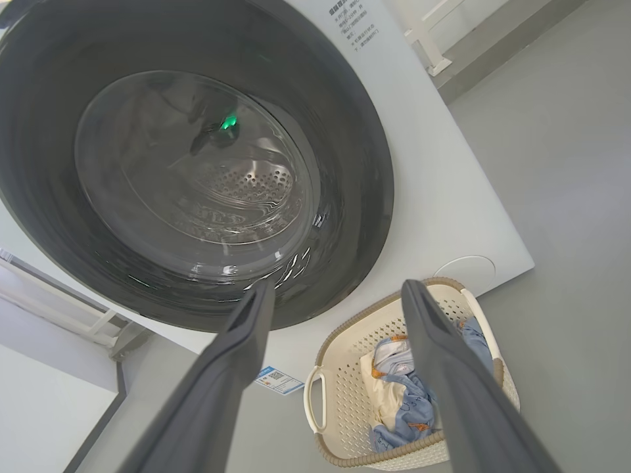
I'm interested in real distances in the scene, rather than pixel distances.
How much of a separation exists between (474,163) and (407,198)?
0.304 feet

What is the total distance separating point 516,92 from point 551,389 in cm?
82.2

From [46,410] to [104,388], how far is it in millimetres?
246

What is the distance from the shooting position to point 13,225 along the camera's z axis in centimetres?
45.8

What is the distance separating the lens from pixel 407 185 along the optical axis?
0.426 m

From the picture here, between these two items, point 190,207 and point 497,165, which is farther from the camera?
point 497,165

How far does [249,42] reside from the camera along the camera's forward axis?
302mm

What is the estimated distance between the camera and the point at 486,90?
3.359ft

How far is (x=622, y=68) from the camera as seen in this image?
0.677 metres

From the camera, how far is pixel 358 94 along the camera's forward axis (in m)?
0.315

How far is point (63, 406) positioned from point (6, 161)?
1.599 m

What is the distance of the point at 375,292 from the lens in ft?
1.764

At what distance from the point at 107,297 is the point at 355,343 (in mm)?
412

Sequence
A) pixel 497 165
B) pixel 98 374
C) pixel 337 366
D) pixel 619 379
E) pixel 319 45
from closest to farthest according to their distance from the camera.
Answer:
pixel 319 45 < pixel 619 379 < pixel 337 366 < pixel 497 165 < pixel 98 374

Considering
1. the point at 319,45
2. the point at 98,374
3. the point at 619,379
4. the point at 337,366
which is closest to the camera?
the point at 319,45

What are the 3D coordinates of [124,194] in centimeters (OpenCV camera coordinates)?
(-26.4, -5.8, 45.9)

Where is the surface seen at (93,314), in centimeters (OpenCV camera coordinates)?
(-127.3, 44.6, 184.2)

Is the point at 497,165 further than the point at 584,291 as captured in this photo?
Yes

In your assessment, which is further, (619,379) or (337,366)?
(337,366)

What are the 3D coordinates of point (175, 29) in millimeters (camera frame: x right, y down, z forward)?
(-124, -184, 302)

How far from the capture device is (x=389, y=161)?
35.3 cm

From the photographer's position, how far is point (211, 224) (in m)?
0.513

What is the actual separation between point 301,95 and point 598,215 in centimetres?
53.5
